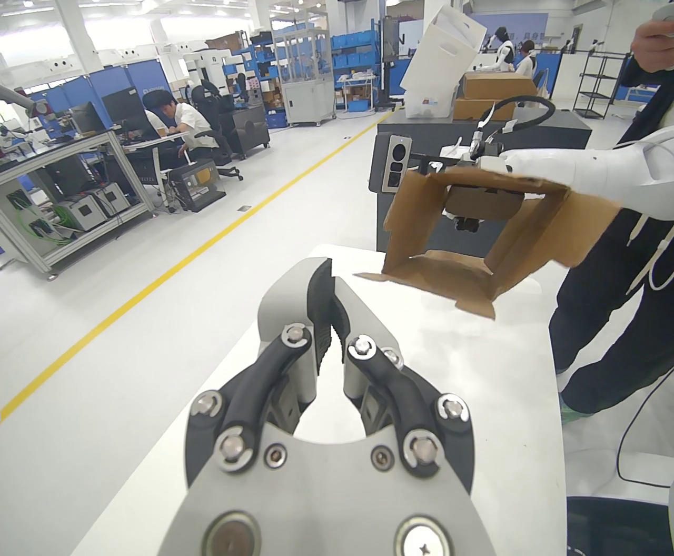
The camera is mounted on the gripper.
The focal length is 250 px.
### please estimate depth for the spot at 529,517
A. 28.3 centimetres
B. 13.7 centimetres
A

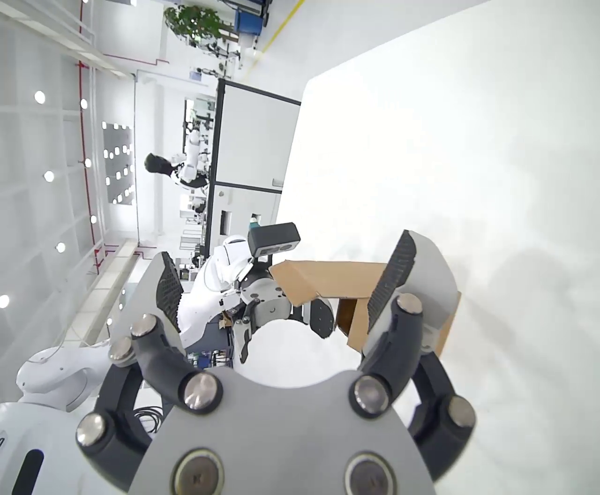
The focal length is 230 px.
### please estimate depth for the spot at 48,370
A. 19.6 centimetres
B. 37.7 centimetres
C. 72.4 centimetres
B

